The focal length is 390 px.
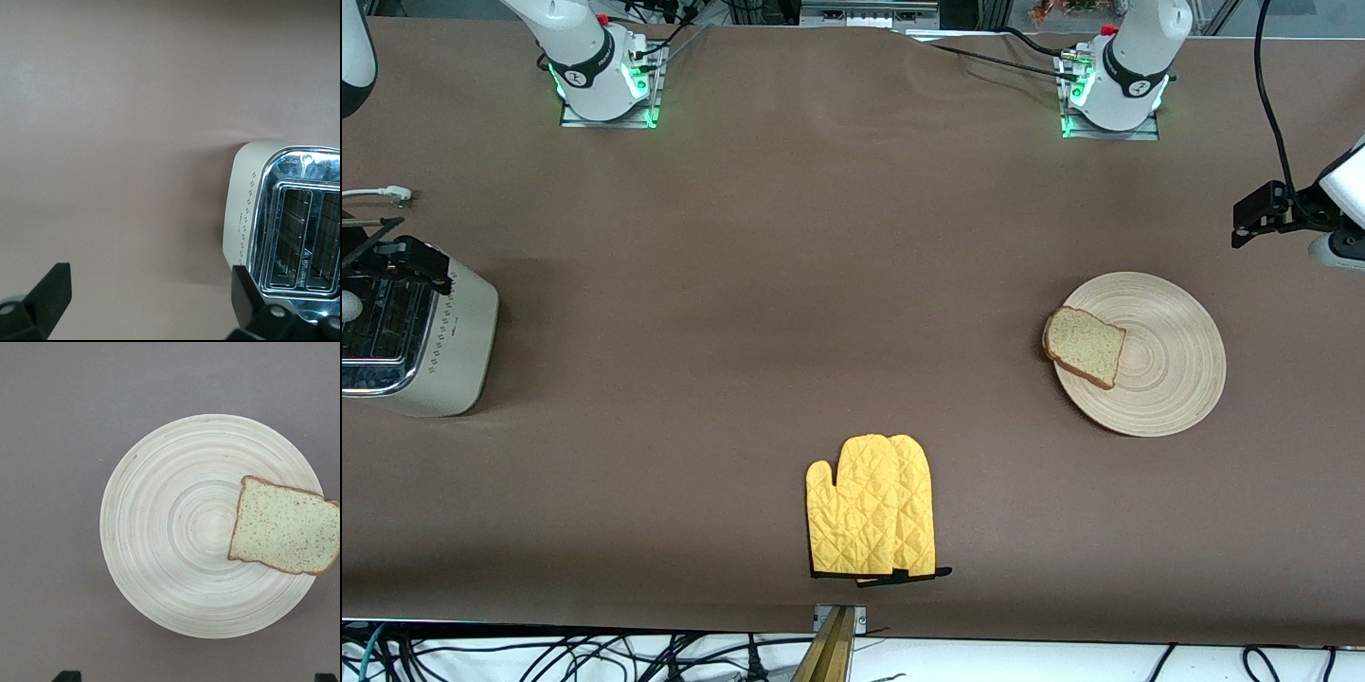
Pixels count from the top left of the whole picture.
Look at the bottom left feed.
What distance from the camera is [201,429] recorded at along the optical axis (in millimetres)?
513

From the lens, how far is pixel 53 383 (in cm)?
55.1

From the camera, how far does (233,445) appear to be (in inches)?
20.20

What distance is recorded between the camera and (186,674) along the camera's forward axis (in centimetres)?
58.0

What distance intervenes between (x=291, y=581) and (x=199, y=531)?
0.146 m

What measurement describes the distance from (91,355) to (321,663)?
1.766 ft

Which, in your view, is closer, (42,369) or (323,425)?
(323,425)

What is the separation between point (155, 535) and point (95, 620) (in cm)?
15.9

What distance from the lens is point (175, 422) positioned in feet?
1.686

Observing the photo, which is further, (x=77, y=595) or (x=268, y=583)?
(x=77, y=595)

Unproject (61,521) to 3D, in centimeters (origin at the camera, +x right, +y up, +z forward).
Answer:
(-15.0, -1.4, 57.5)

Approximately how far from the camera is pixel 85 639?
1.942 feet

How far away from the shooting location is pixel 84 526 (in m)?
0.572

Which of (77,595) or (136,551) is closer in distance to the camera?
(136,551)

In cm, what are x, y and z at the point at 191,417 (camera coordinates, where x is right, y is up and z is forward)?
(2.8, 12.0, 51.1)

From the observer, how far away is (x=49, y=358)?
1.796 ft

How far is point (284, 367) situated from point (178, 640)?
0.411m
